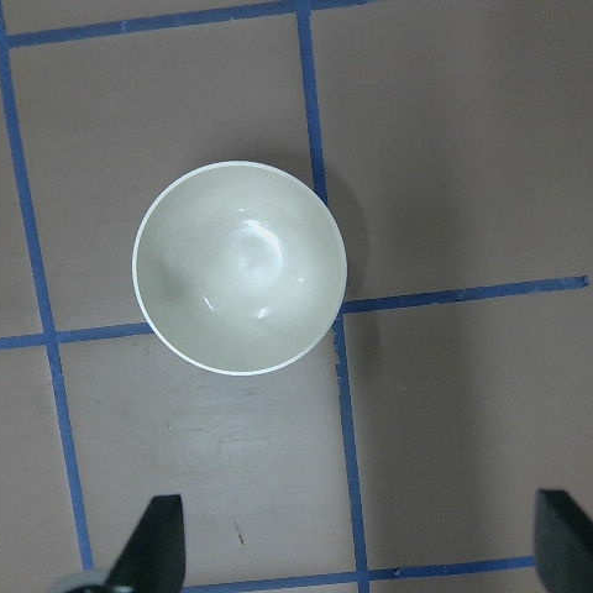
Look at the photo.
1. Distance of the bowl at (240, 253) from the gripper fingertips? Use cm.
The bowl is located 33.3 cm from the end effector's fingertips.
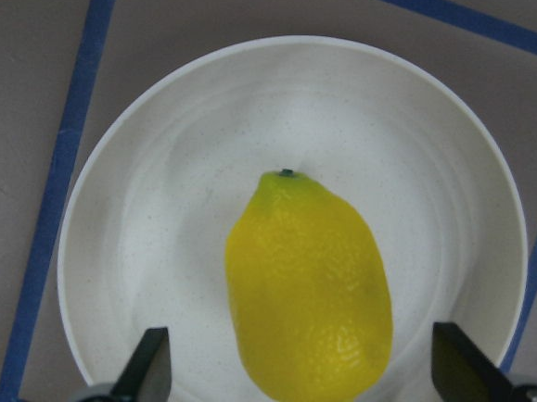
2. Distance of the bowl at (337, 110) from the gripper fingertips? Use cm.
The bowl is located 9.6 cm from the end effector's fingertips.
